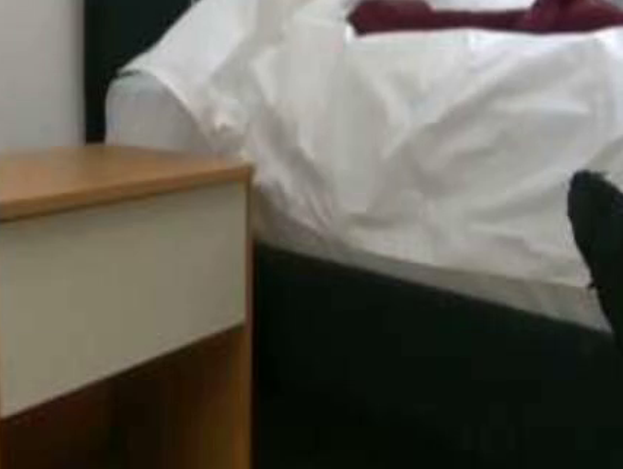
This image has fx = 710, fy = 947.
1. Tell me how far it is between the spot at x=496, y=263 and the spot at x=200, y=330. Give it in centimetres. Round it.
Roughly 36cm
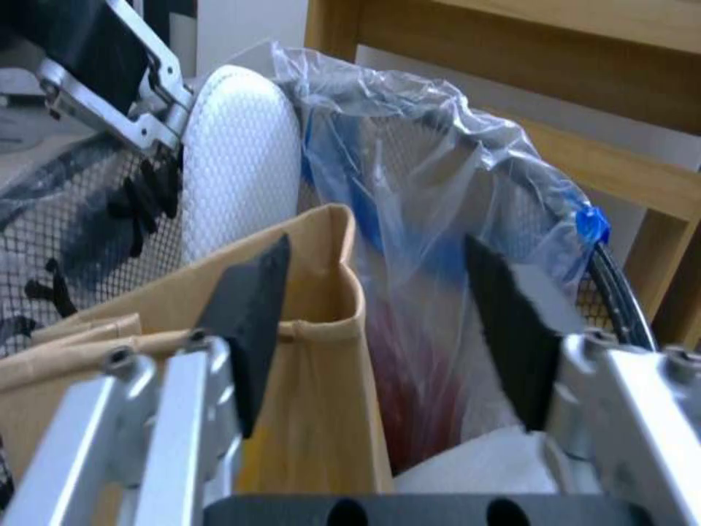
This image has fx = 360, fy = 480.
2. Tell me how far it is between the spot at x=456, y=33 and the spot at x=318, y=103. Give it in centimetres. Round it.
Roughly 135cm
